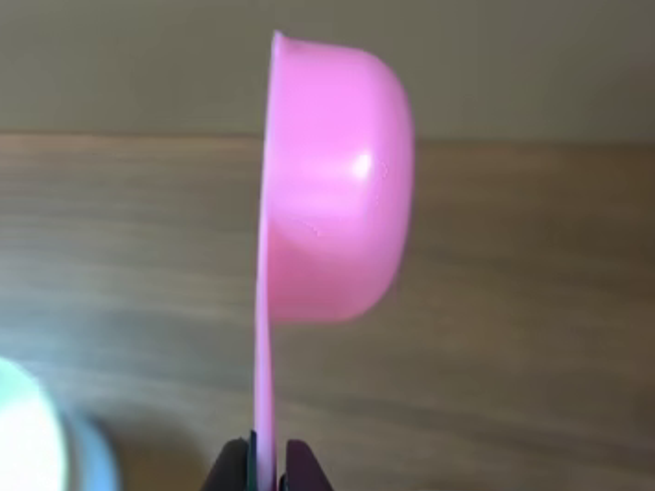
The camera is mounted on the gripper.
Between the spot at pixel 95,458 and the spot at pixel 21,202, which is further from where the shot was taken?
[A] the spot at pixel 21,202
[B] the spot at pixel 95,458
A
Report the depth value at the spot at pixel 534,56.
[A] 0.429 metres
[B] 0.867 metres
A
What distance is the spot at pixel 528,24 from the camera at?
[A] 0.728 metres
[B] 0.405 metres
B
